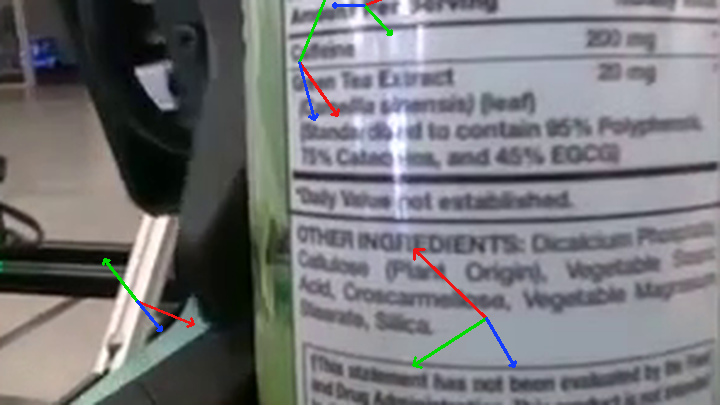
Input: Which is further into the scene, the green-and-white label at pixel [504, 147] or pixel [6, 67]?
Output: pixel [6, 67]
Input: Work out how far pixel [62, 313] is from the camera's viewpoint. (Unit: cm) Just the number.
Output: 276.6
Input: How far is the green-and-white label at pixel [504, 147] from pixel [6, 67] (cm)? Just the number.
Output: 500.7
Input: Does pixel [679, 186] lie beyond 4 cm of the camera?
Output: Yes.
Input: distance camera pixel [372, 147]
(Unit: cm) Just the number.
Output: 6.5
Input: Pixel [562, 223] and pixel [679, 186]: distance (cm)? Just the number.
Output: 1.1
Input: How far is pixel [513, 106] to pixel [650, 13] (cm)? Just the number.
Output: 1.4
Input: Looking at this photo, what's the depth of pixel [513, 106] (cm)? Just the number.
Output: 6.2
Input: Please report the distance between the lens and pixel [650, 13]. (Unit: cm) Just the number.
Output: 6.2
